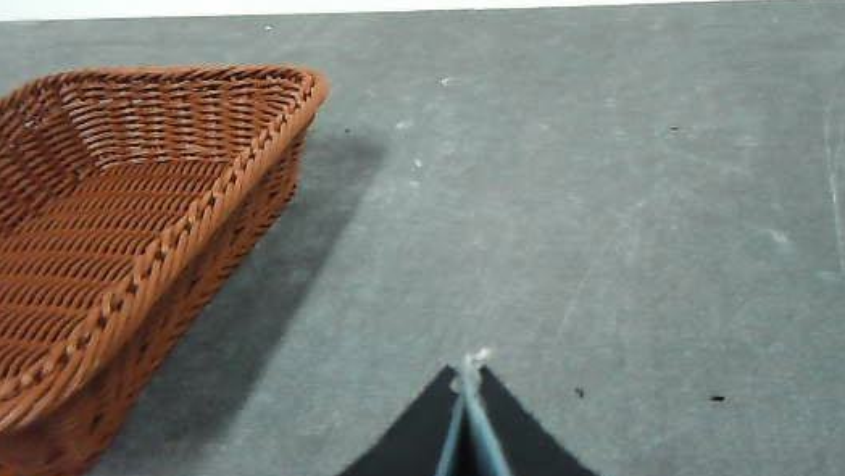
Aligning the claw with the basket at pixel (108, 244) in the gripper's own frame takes 7.7 inches left and 2.8 inches down.
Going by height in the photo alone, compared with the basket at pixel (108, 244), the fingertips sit lower.
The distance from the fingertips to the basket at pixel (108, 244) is 12.8 inches.
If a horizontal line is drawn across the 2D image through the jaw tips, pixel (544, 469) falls below it.
